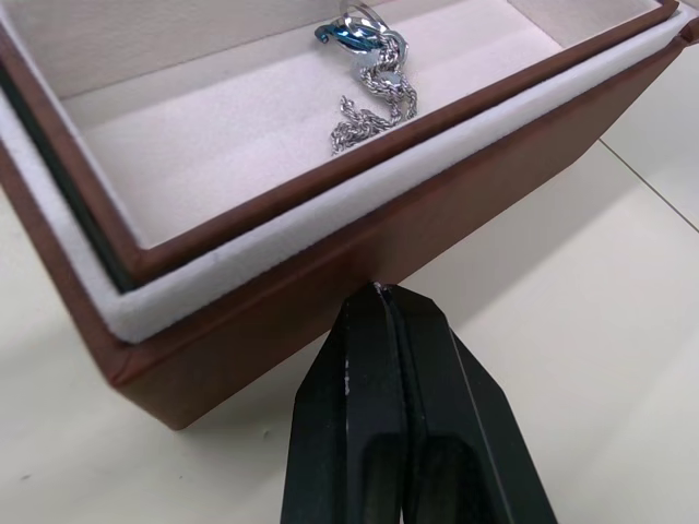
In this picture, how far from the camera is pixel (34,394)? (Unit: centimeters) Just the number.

9.4

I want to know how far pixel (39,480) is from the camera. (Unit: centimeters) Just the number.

8.7

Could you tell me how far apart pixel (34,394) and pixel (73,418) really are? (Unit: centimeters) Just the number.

1.1

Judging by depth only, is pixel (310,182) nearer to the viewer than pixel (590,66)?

yes

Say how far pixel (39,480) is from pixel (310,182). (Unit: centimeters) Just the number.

8.4

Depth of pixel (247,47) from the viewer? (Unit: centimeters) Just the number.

14.4

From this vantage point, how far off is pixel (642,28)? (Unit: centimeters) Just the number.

10.4

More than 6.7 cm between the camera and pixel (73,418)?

yes

